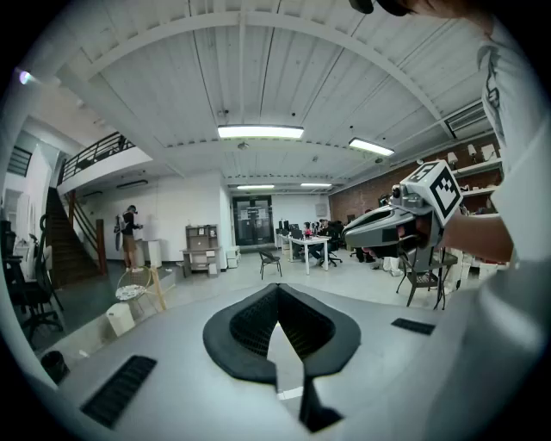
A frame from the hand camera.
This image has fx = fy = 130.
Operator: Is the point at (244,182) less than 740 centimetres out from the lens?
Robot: Yes
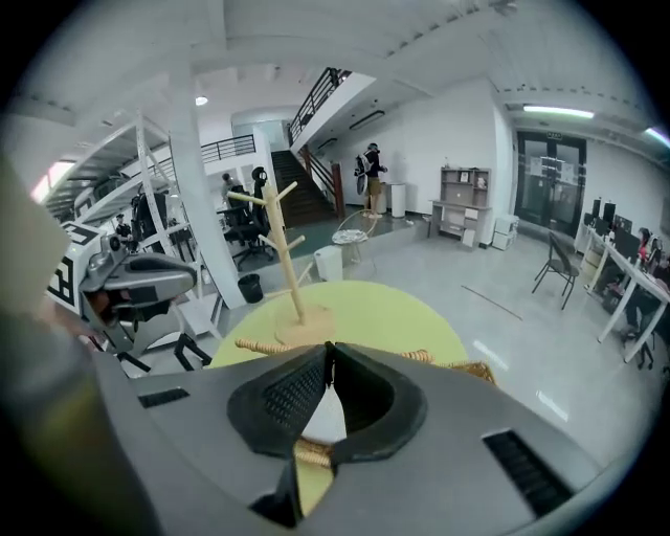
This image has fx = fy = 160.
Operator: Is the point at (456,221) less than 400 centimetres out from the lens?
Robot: Yes
